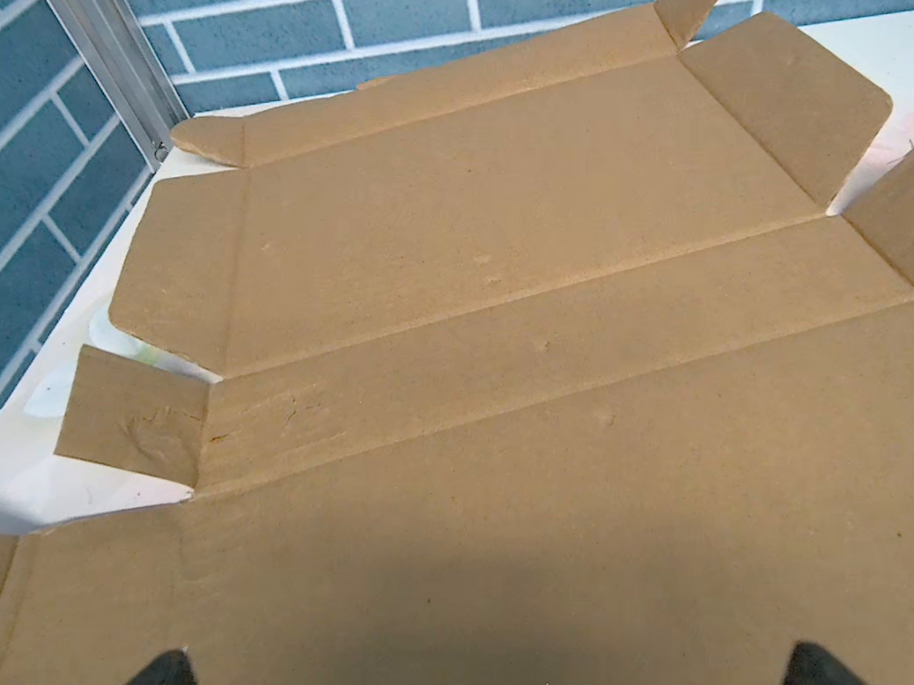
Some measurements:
Q: Determine whether the cardboard @ [597, 432] is positioned to the right of the gripper in the frame. Yes or no?
A: yes
Q: Suppose you drive the end effector forward by 6.2 inches. Would you still come up short of the cardboard @ [597, 432]? Yes or no?
A: no
